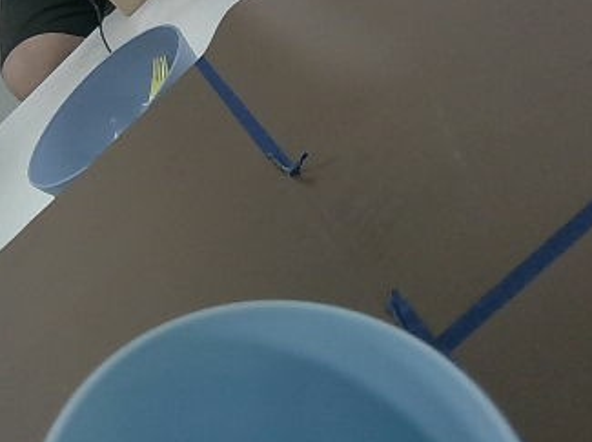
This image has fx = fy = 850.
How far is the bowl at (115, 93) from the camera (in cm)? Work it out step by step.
Physical size ≈ 19.5 cm
Edge pixels: (29, 180), (179, 31)
Size in the image = √((179 - 29)² + (180 - 31)²) = 211 px
Depth = focal length × physical size / size in the image = 850 × 19.5 / 211 = 78.6 cm
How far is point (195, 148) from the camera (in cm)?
57.3
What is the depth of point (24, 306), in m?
0.600
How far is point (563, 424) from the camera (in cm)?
26.8
